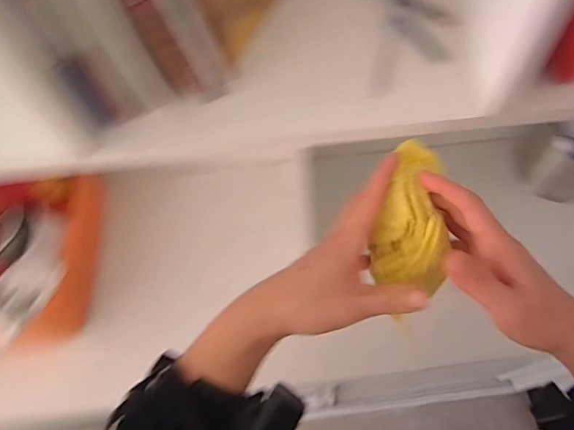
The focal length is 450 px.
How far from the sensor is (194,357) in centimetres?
30.6

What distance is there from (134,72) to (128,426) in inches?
10.10

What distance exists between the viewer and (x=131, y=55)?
0.350 m

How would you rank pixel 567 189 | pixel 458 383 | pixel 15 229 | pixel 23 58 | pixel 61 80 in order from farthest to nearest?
pixel 458 383
pixel 567 189
pixel 15 229
pixel 61 80
pixel 23 58

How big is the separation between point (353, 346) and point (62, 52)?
1.034 m

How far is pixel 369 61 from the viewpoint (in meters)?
0.415

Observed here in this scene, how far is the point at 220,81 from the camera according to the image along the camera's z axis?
1.305ft

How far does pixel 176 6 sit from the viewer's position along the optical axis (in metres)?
0.326

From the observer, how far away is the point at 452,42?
1.306 feet

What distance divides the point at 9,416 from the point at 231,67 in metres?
0.634

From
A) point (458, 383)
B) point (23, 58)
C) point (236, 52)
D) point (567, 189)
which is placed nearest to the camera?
point (23, 58)

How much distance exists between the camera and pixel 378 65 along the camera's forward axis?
41.1 centimetres

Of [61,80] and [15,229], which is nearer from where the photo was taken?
[61,80]

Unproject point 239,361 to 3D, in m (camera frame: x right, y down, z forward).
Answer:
(-0.030, 0.097, 0.307)

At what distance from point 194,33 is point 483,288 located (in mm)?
285

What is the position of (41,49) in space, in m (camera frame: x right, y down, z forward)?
(-0.166, -0.114, 0.313)

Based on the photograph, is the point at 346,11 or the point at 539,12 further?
the point at 346,11

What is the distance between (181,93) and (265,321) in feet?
0.700

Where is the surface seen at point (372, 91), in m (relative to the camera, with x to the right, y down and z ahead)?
(0.081, -0.117, 0.409)

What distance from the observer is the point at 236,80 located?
40.9 centimetres

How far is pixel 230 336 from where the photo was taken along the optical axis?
0.307m

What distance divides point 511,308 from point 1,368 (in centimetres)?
71.1

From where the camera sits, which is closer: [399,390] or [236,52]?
[236,52]
